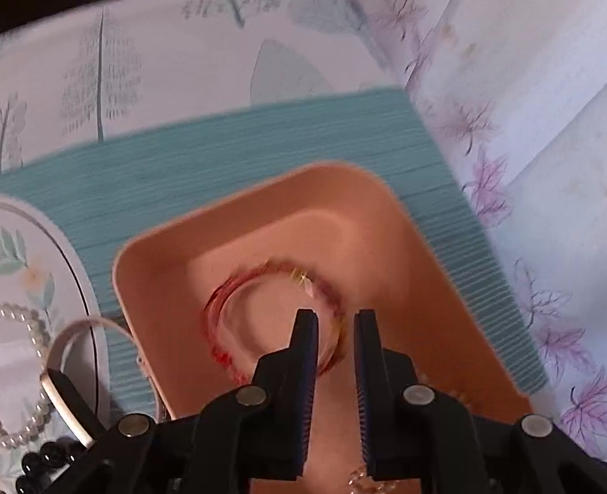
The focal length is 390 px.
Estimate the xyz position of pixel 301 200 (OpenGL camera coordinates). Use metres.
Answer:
(-0.001, 0.024, -0.198)

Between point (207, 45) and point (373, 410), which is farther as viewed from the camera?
point (207, 45)

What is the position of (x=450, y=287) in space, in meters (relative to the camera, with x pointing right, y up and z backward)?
(0.064, -0.019, -0.162)

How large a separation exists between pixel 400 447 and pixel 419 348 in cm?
13.0

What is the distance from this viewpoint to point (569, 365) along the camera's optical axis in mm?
360

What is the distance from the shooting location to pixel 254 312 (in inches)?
7.44

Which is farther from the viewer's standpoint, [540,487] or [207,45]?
[207,45]

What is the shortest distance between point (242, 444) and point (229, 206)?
0.374ft

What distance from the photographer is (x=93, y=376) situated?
0.17 m

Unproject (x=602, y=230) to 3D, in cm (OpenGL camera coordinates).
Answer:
(23.2, 0.8, -23.5)

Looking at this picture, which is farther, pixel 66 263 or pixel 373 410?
pixel 66 263

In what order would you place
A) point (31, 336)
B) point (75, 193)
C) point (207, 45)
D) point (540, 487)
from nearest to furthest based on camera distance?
1. point (540, 487)
2. point (31, 336)
3. point (75, 193)
4. point (207, 45)

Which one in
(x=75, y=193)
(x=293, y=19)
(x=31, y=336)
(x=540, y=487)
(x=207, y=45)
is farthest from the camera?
(x=293, y=19)

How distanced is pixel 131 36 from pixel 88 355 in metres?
0.23

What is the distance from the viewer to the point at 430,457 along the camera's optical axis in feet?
0.20

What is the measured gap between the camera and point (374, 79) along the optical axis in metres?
0.26

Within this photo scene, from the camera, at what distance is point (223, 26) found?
0.867 ft

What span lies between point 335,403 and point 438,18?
1.410ft

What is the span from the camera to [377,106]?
25.4cm

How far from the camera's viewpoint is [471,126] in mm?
433

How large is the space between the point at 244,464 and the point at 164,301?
0.414 feet

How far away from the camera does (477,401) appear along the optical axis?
0.18 m

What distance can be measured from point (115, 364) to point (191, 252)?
7.0 cm
